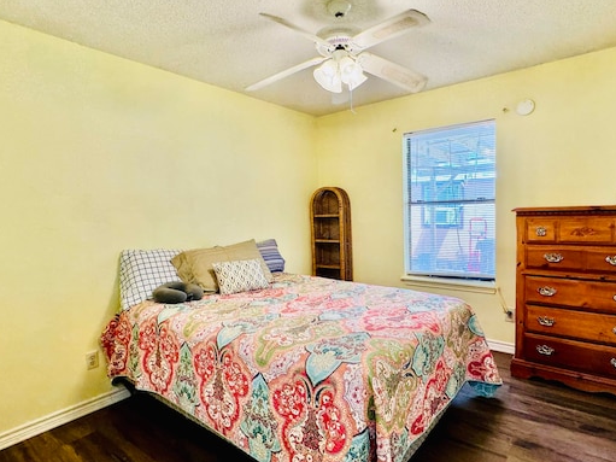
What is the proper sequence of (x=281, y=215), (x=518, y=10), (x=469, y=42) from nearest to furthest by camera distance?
(x=518, y=10) < (x=469, y=42) < (x=281, y=215)

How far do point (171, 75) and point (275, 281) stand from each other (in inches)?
72.1

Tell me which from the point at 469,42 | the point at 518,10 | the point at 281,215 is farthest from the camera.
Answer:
the point at 281,215

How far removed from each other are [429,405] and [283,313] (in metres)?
0.91

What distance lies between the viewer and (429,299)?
2.20 m

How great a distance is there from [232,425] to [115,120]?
2154 mm

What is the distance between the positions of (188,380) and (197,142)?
1932 millimetres

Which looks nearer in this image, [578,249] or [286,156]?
[578,249]

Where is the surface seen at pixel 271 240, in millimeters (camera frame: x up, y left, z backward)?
(-97, 340, -3513)

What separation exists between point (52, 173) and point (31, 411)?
1.46m

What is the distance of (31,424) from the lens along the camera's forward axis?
227 cm

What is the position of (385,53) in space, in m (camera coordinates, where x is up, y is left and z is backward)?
(1.27, -0.56, -2.56)

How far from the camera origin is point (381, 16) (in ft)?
6.77

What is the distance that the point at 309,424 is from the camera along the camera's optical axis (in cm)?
136

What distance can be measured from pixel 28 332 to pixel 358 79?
8.05 ft

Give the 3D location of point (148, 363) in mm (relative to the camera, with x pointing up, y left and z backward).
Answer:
(-791, 938, -2190)

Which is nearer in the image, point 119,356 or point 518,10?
point 518,10

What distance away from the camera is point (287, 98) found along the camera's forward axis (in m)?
3.54

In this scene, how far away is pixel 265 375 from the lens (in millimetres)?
1532

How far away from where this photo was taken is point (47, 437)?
2.23 m

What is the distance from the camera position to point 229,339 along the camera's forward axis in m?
1.75

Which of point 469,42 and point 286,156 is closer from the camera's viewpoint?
point 469,42

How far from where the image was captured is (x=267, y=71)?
9.41 ft
